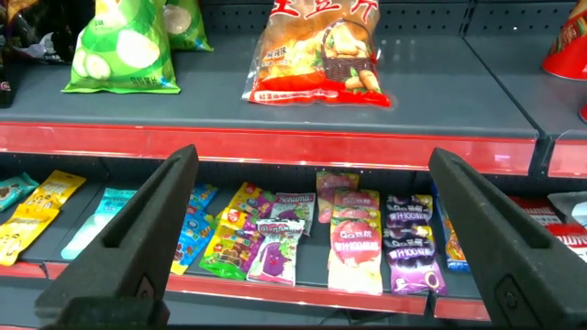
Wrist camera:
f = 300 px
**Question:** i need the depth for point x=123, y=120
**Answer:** 0.364 meters.

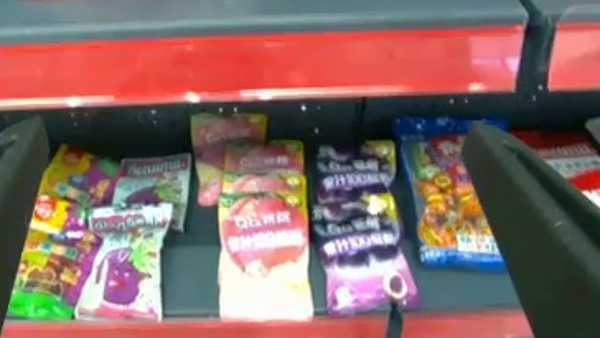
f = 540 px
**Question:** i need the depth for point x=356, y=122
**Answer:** 0.798 meters.

